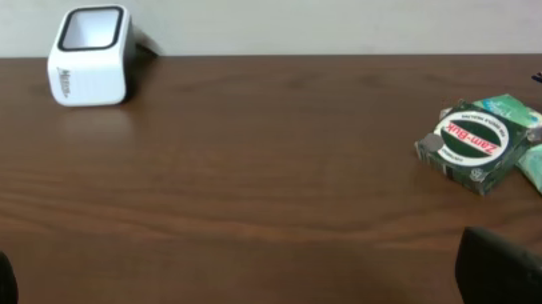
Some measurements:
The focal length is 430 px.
1. So how far is pixel x=469, y=194 from the green-and-white round-label pack seen at x=477, y=146?
I'd say 40 mm.
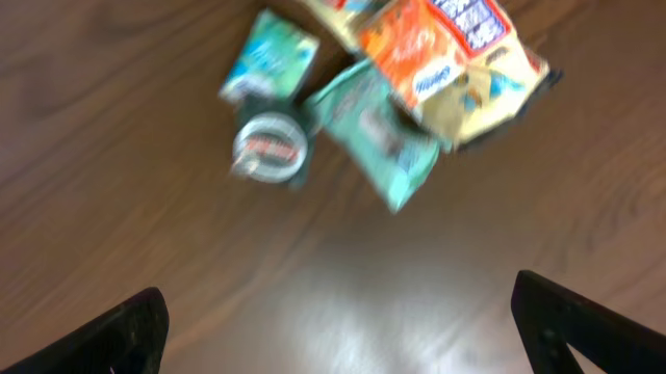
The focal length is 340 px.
2. So how far is the orange snack packet seen at x=416, y=52 from the smaller teal packet seen at x=269, y=54?
I'd say 117 mm.
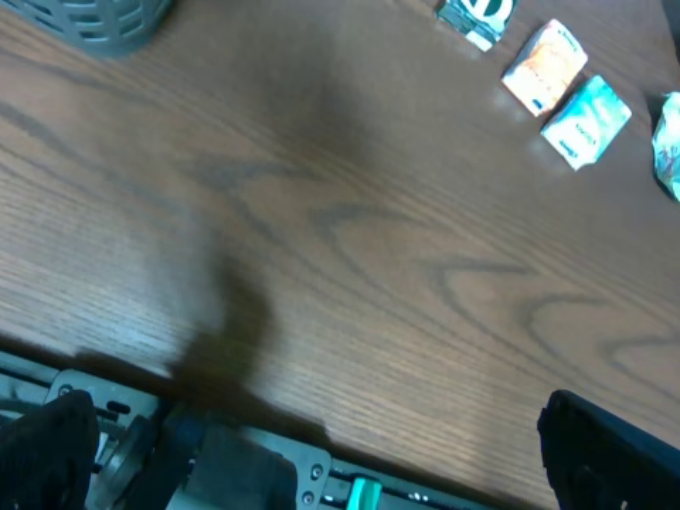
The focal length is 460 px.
3. So how far is the tabletop seen at x=284, y=213 from pixel x=60, y=424?
I'd say 297 mm.
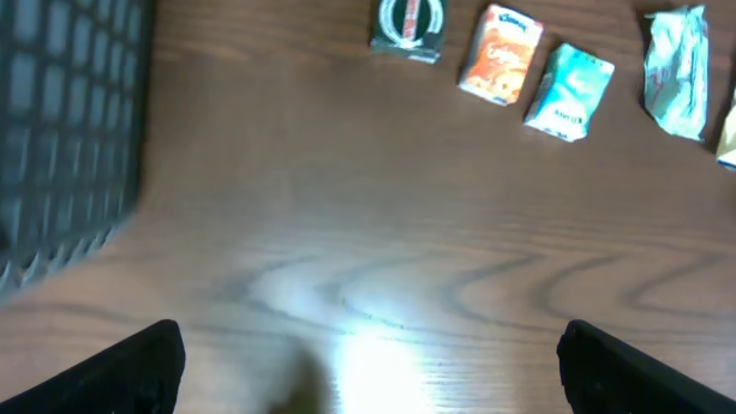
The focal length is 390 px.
4. So how far is the round label seen at x=410, y=17 from the teal pack seen at x=570, y=90?
I'd say 156 mm.
